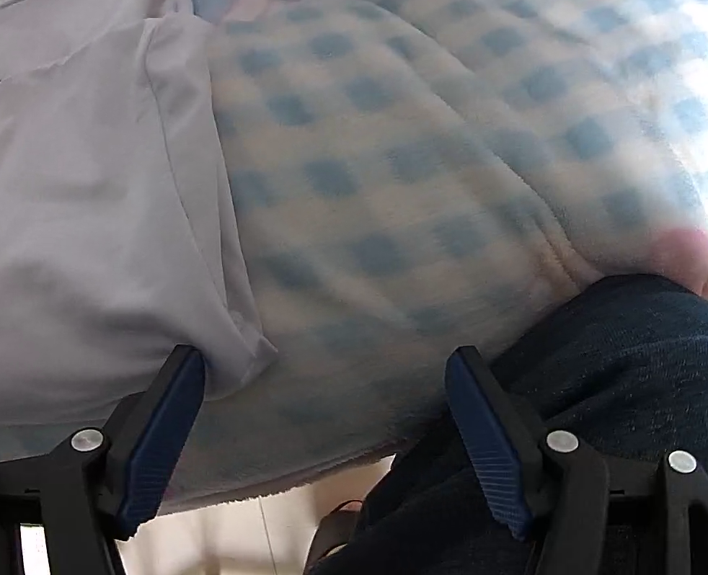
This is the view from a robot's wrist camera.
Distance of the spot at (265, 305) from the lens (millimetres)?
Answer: about 132 mm
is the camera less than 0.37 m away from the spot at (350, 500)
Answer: no
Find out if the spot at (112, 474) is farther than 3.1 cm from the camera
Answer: yes
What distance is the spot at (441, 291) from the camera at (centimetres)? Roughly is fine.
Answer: about 13 cm
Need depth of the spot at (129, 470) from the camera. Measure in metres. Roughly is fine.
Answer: about 0.07 m
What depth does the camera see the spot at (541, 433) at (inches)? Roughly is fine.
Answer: about 3 in
